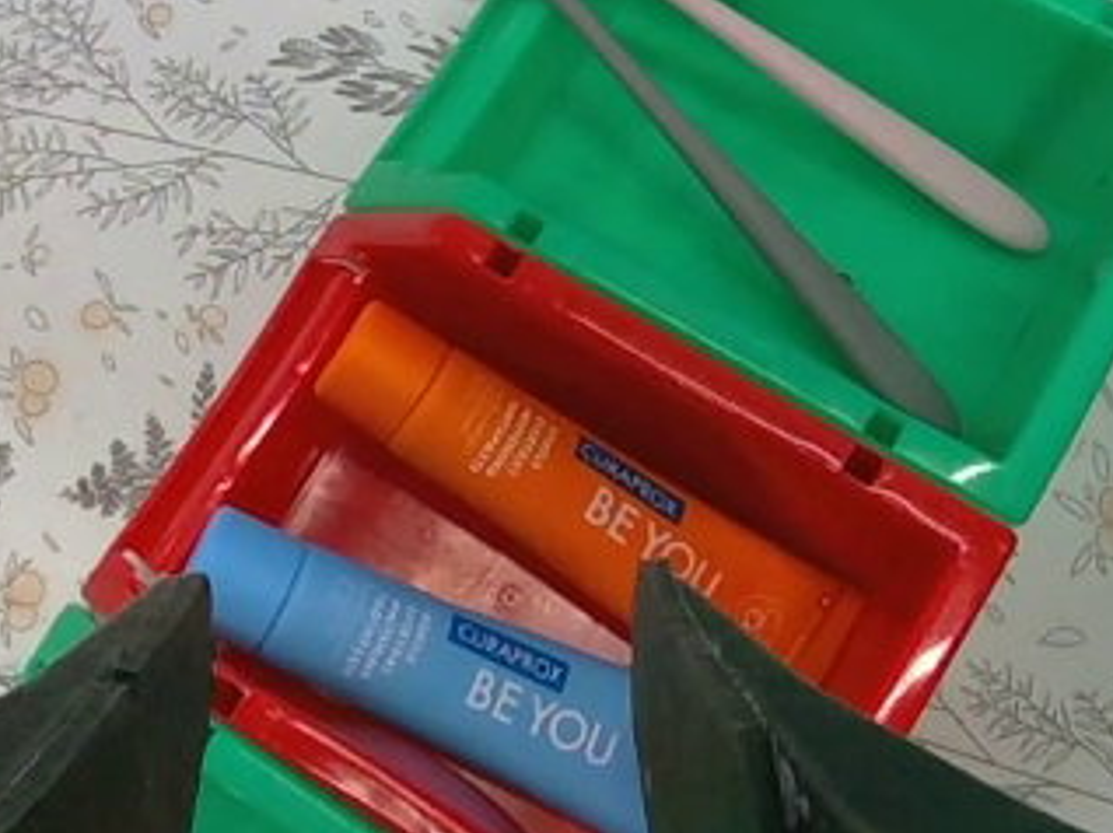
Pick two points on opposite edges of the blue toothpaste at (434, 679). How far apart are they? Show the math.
Physical size ≈ 3.0 cm
Opposite edges: (409, 729), (468, 614)
Size in the image = √((468 - 409)² + (729 - 614)²) = 129 px
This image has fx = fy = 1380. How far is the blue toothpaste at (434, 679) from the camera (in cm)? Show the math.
Distance from the camera = focal length × physical size / size in the image = 1380 × 3.0 / 129 = 32.1 cm
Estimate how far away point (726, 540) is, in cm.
34.0
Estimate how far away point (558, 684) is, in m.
0.33
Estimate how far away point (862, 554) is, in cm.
32.5
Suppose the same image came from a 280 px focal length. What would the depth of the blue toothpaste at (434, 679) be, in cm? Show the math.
Distance from the camera = focal length × physical size / size in the image = 280 × 3.0 / 129 = 6.5 cm
